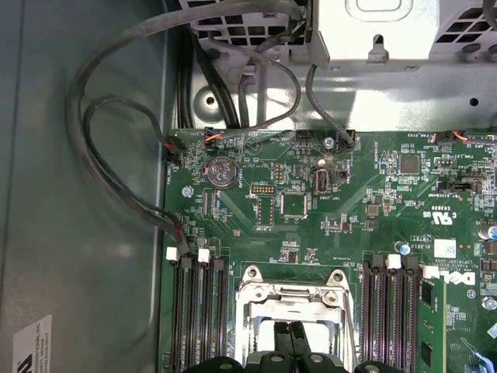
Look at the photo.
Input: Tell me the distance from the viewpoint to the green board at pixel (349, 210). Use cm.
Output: The green board at pixel (349, 210) sits about 20.1cm away.
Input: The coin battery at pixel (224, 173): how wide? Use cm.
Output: 2.2cm, roughly.
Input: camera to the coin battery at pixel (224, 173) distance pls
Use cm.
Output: I'd estimate 20.5cm.
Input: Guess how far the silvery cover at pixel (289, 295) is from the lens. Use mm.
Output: The depth is 198mm.
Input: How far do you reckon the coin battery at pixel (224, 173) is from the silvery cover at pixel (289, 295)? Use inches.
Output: Around 3.5in, point to point.
